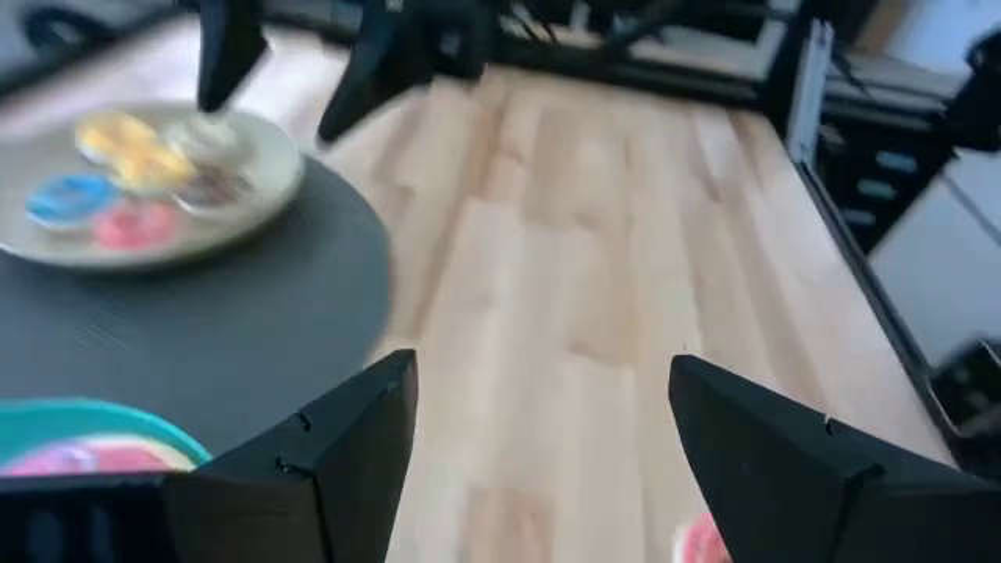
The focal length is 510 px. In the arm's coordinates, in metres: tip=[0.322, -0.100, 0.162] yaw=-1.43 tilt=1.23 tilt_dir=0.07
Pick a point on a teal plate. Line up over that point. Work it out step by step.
Teal plate: pixel (71, 426)
Spot straight below the gripper: below the image
Offset right in the image ≈ -0.176 m
Offset up in the image ≈ 0.055 m
Image right, in the arm's axes = (cos(yaw), sin(yaw)) = (cos(-1.43), sin(-1.43)) = (0.140, -0.990)
Image up, in the arm's axes = (-sin(yaw), cos(yaw)) = (0.990, 0.140)
Move = offset right × image right + offset up × image up = -0.176 × (0.140, -0.990) + 0.055 × (0.990, 0.140) = (0.030, 0.182) m
Target = tip + move = (0.322, -0.100) + (0.030, 0.182) = (0.352, 0.082) m
Length of the move = √(0.030² + 0.182²) = 0.184 m
Already lined up (within 0.02 m)? 0.184 ≥ 0.02, so no
